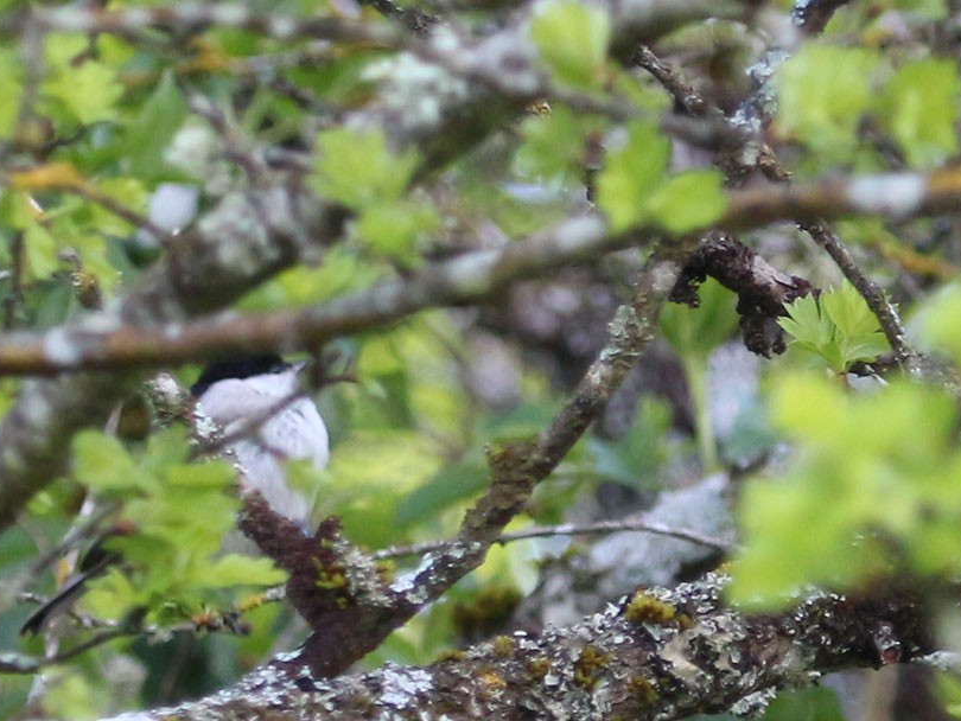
**Question:** the depth at the small green leaf cluster seen at x=166, y=527 (cm)? Just the number.
**Answer:** 57

**Question:** Is the spot at pixel x=530, y=706 or the spot at pixel x=297, y=254 the nearer one?
**Answer:** spot at pixel x=297, y=254

**Question:** Depth estimate for the brown branch seen at x=472, y=706, please. Give it in cm. Just the number.
**Answer:** 75

**Question:** what is distance of the spot at pixel x=576, y=681 to the camera
Give it in cm. Just the number.
**Answer:** 76

**Question:** Depth estimate for the spot at pixel x=914, y=646, please. Give it in cm. Just the number.
**Answer:** 81

**Question:** How far are the small green leaf cluster seen at x=166, y=527 and the brown branch seen at x=472, y=706 from each other (cm)? Just the number.
**Answer:** 21

**Question:** Estimate how far the spot at pixel x=530, y=706 lies from the spot at pixel x=576, y=681 in the physical scene. Give it in cm. Just the number.
**Answer:** 2

